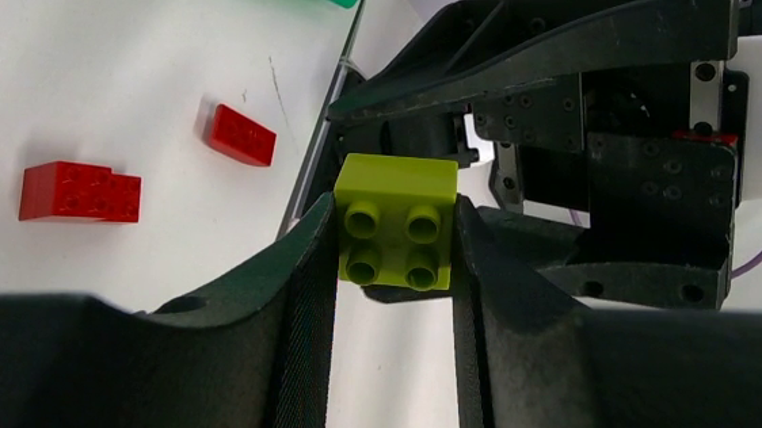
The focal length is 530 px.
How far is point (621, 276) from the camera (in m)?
0.182
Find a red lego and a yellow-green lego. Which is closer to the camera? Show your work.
Red lego: pixel (240, 138), depth ~ 43.6 cm
Yellow-green lego: pixel (395, 202), depth ~ 13.2 cm
Compare the depths: 13.2 < 43.6
Closer to the camera: yellow-green lego
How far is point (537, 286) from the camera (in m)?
0.083
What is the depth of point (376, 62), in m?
0.677
